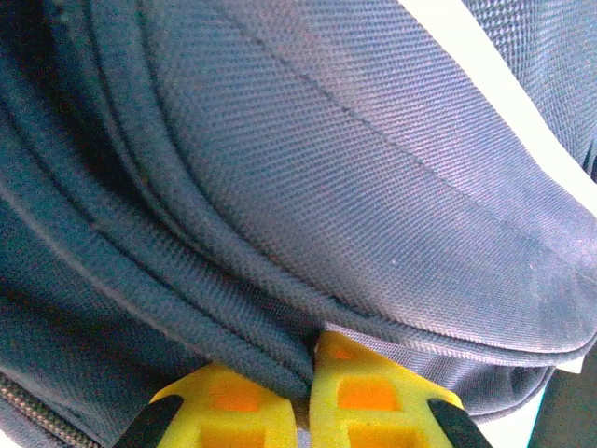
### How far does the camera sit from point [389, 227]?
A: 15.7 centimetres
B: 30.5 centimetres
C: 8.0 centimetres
C

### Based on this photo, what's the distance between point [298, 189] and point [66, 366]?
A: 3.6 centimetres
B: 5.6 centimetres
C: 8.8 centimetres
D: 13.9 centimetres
B

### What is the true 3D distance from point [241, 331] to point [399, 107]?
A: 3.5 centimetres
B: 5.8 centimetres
B

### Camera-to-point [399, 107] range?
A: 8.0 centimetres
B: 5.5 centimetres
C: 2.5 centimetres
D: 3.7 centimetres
A

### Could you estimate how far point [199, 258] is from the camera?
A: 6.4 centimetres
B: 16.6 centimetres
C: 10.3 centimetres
A

